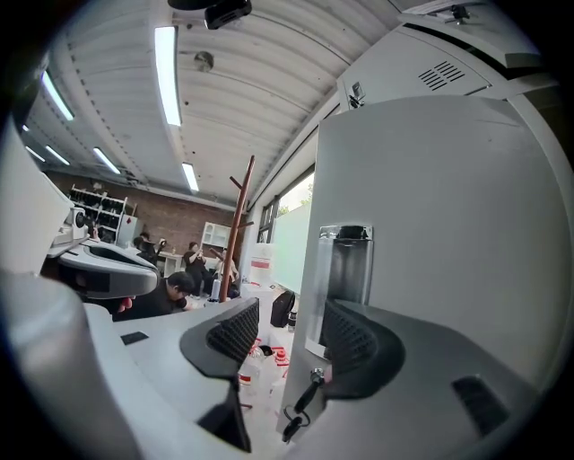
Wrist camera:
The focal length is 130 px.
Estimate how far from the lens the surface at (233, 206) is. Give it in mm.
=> 4290 millimeters
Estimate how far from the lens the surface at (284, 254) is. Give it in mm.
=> 2401 millimeters
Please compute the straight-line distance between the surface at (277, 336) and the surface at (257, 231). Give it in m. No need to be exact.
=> 2.93 meters
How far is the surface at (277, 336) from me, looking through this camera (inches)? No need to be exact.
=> 55 inches
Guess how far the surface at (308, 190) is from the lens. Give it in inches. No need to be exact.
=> 83 inches
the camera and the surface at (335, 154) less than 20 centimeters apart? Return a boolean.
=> true
